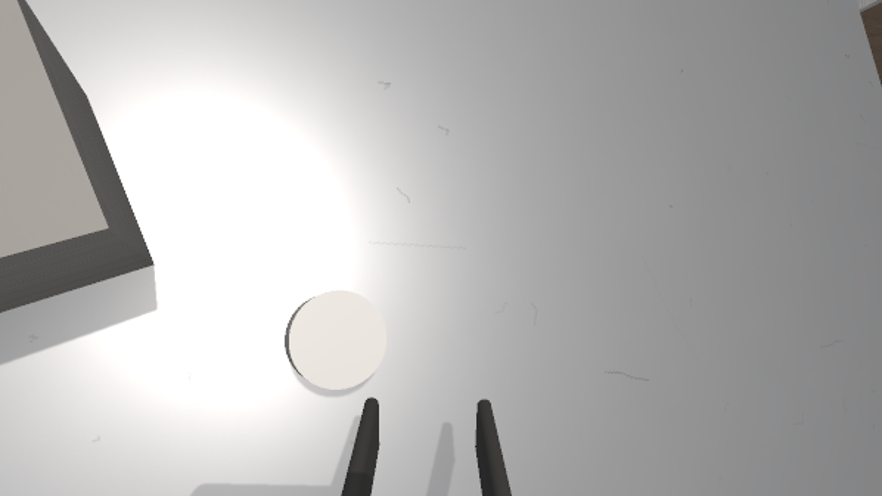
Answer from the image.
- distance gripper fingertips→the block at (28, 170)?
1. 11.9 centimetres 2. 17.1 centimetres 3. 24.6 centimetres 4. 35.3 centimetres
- 1
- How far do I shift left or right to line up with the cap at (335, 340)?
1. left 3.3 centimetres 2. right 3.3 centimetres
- 1
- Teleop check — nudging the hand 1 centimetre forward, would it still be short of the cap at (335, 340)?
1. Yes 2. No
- 1
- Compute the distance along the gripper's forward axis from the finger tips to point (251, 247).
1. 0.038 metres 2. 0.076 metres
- 1
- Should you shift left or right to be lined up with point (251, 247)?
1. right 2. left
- 2
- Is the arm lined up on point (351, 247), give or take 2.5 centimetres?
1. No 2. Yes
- 1
